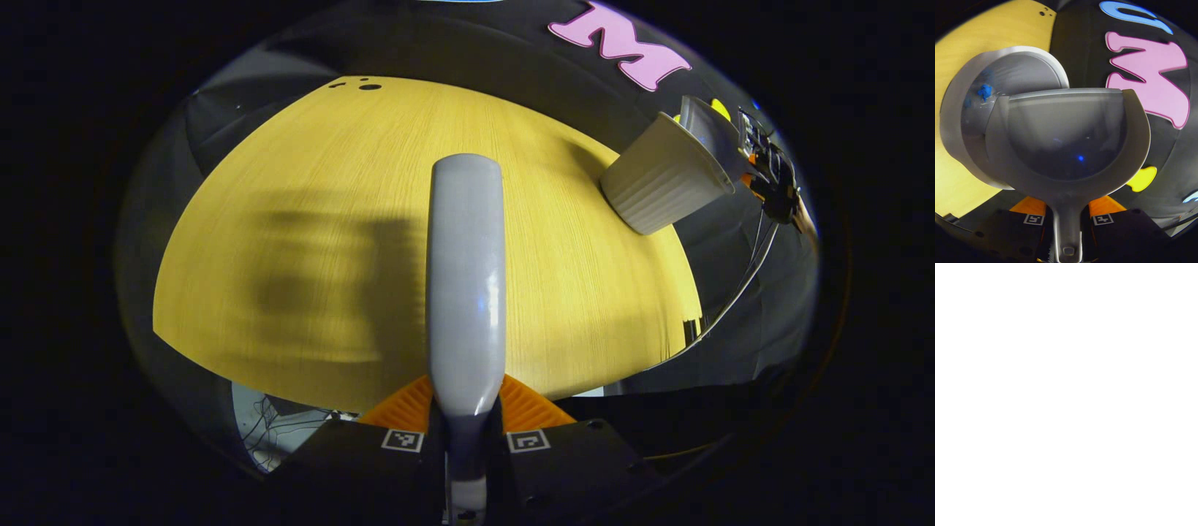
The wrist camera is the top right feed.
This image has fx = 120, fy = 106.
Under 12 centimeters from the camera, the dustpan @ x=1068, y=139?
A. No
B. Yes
A.
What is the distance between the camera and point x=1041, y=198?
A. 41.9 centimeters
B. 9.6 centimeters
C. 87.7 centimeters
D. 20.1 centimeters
B.
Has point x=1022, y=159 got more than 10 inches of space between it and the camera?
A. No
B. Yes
A.
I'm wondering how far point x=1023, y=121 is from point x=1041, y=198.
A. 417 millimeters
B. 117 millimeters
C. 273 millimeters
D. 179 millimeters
B.
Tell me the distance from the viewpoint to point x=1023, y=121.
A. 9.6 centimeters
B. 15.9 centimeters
B.
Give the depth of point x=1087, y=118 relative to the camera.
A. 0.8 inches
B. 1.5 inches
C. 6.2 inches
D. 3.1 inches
C.
